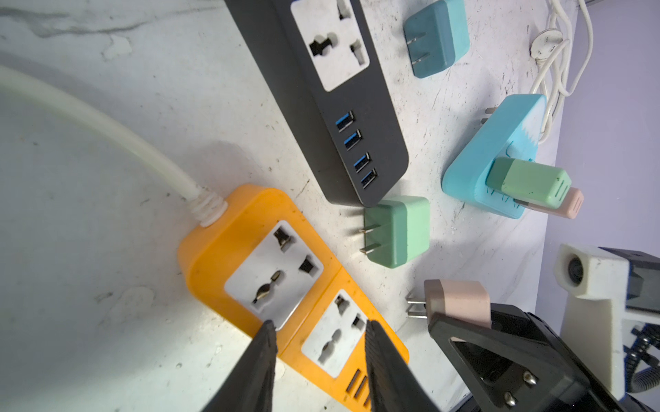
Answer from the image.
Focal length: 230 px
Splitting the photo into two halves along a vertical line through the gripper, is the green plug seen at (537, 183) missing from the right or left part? left
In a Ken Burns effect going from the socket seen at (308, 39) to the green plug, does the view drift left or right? right
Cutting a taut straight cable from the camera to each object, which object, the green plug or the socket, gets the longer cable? the green plug
